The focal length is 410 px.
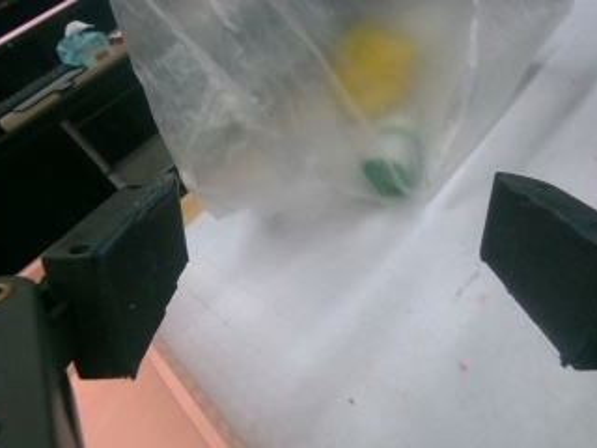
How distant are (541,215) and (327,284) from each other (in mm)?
216

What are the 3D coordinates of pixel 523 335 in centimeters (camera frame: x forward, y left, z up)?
(20.7, -11.8, -5.8)

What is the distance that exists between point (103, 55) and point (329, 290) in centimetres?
116.6

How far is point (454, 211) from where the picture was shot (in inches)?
11.27

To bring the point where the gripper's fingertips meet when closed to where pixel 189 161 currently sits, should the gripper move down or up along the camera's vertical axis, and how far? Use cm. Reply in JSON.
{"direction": "up", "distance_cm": 3.8}

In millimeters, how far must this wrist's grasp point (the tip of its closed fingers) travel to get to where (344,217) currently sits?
228

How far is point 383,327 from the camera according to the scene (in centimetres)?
24.7

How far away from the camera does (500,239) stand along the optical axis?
0.321 ft

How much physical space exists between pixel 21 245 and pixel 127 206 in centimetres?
183.5

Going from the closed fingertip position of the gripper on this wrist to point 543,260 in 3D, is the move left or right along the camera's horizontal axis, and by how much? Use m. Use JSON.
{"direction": "right", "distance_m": 0.043}

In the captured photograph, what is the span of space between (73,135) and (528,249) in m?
1.619

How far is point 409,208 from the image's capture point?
30.8cm

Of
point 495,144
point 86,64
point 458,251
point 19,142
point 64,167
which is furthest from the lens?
point 64,167

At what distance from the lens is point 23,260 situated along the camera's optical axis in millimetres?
1632

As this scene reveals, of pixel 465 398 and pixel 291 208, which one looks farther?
pixel 291 208

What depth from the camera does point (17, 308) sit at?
6.3 cm

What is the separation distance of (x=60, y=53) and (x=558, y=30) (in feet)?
4.251

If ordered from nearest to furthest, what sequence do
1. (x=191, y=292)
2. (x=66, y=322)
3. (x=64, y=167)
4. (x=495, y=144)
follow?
(x=66, y=322) → (x=495, y=144) → (x=191, y=292) → (x=64, y=167)

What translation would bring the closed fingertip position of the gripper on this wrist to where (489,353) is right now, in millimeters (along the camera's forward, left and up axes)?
(101, -92, -73)

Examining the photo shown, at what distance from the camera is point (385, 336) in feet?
0.795

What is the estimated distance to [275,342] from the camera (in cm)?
27.6

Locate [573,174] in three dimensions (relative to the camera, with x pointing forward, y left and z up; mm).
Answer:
(262, -184, 33)

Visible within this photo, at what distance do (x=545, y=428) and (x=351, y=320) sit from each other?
0.118m

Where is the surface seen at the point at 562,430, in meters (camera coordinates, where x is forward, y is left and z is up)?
(0.172, -0.116, -0.091)

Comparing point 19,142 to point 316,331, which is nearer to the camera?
point 316,331

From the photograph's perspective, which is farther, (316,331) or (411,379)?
(316,331)

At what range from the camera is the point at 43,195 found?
5.015ft
